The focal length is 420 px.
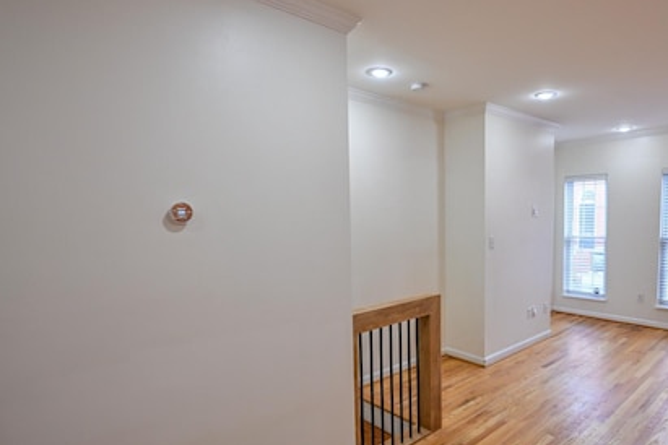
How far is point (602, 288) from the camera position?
5.37m

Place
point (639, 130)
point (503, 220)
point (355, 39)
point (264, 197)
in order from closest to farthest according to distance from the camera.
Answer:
point (264, 197), point (355, 39), point (503, 220), point (639, 130)

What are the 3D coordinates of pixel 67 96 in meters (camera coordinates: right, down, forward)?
(-0.88, -0.42, 1.63)

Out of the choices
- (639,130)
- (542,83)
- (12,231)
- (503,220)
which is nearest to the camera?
(12,231)

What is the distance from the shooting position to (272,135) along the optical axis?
2.04 metres

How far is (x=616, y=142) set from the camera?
5170 mm

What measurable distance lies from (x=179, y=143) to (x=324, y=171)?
27.1 inches

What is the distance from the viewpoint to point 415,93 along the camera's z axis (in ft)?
11.9

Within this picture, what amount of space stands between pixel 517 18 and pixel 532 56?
23.0 inches

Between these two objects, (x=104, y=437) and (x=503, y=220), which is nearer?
(x=104, y=437)

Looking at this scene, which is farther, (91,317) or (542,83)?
(542,83)

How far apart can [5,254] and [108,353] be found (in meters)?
0.46

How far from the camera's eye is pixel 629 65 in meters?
2.68

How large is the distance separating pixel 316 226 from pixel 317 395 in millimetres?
882

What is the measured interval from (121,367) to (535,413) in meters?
2.76

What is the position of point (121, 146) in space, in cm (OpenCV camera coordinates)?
(-76, -27, 171)

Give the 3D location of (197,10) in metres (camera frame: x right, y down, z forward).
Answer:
(-0.53, -0.87, 1.88)

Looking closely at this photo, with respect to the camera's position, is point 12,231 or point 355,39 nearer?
point 12,231

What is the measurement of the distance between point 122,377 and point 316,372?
34.1 inches

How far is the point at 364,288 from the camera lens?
3735 mm

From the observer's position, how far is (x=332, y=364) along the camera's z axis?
2.23 meters

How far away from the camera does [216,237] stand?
1887mm

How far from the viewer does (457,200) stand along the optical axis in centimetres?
412
